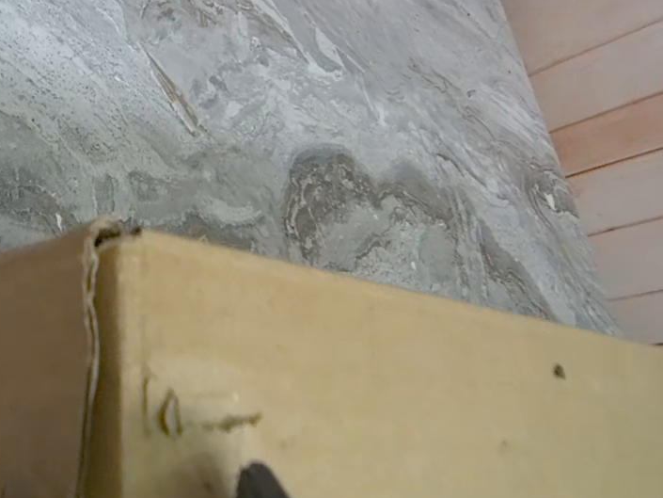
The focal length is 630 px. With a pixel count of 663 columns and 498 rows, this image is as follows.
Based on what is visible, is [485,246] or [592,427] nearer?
[592,427]

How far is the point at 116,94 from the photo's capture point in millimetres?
311

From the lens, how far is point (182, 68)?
35.9cm

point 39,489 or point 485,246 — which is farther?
point 485,246

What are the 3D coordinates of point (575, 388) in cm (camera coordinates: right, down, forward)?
(6.2, 3.4, 22.1)

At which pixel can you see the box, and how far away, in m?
(391, 420), 0.142 m

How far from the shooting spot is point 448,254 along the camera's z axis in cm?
56.1

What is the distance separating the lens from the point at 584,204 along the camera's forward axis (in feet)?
2.947

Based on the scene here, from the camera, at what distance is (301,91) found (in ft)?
1.491

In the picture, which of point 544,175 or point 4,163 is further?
point 544,175

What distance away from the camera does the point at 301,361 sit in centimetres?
12.3

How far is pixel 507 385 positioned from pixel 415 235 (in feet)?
1.127

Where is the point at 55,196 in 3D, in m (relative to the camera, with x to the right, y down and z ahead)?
(-0.122, -0.020, 0.267)

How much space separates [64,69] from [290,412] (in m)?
0.233

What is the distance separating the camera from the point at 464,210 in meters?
0.607

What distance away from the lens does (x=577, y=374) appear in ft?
0.738

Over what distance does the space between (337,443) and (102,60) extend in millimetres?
248

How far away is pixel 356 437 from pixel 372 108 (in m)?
0.422
